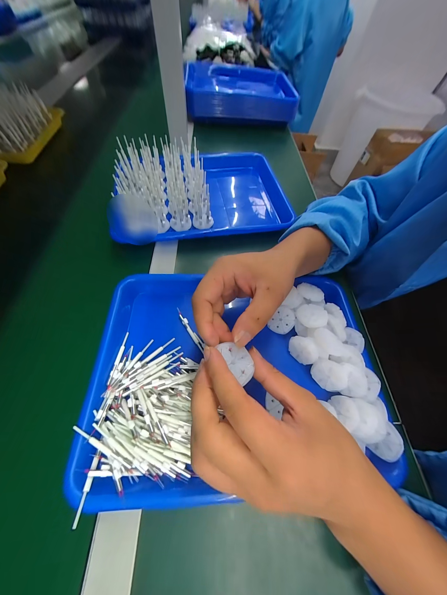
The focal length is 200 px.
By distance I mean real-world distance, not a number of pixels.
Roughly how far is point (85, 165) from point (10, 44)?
0.965 meters

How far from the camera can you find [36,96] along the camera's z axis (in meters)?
0.467

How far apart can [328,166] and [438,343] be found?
2.224m

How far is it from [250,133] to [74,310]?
0.842 metres

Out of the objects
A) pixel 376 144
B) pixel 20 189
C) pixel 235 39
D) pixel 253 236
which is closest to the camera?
pixel 253 236

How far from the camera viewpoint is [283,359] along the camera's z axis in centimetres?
27.5

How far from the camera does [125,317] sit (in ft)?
0.897

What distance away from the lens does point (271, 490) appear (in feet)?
0.394

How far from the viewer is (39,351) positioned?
66.2cm

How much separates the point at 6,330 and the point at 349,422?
910mm

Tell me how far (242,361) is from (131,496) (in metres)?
0.157

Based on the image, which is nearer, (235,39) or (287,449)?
(287,449)

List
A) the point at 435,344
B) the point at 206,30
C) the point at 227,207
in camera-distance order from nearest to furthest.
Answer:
the point at 435,344 < the point at 227,207 < the point at 206,30

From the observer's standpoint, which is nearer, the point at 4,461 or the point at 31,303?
the point at 4,461

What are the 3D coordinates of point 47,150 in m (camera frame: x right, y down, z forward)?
(-0.454, -0.379, 0.512)

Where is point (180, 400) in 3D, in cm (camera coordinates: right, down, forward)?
(-4.8, 11.7, 22.3)

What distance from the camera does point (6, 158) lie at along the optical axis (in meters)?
0.419

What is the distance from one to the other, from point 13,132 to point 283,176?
0.683 meters

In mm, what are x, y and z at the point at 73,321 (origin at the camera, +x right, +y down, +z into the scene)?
(-551, 87, 726)

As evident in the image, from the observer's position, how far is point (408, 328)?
26.9 cm

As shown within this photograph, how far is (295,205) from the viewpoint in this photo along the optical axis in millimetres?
725

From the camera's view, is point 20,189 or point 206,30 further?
point 206,30

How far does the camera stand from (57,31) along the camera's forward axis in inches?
48.02
